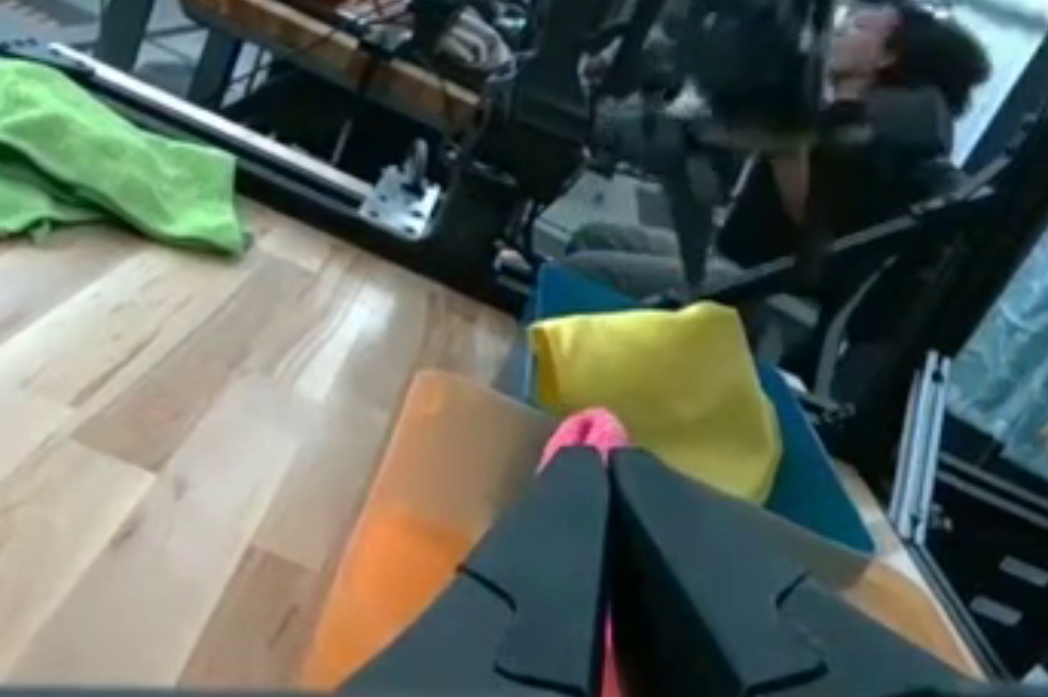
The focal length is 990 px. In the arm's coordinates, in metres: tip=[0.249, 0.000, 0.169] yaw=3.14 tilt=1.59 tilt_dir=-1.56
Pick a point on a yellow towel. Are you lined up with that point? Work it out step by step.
Yellow towel: at (655, 365)
Spot straight below the gripper: below the picture
Gap right in the picture ≈ 0.109 m
Gap up in the picture ≈ 0.402 m
Picture right, in the arm's axes = (cos(yaw), sin(yaw)) = (cos(3.14), sin(3.14)) = (-1.000, 0.002)
Picture up, in the arm's axes = (-sin(yaw), cos(yaw)) = (-0.002, -1.000)
Move = gap right · picture right + gap up · picture up = 0.109 · (-1.000, 0.002) + 0.402 · (-0.002, -1.000) = (-0.110, -0.402) m
New position = tip + move = (0.249, 0.000) + (-0.110, -0.402) = (0.139, -0.402) m
Length of the move = √((-0.110)² + (-0.402)²) = 0.417 m
Lined up (within 0.02 m)? 0.417 ≥ 0.02, so no
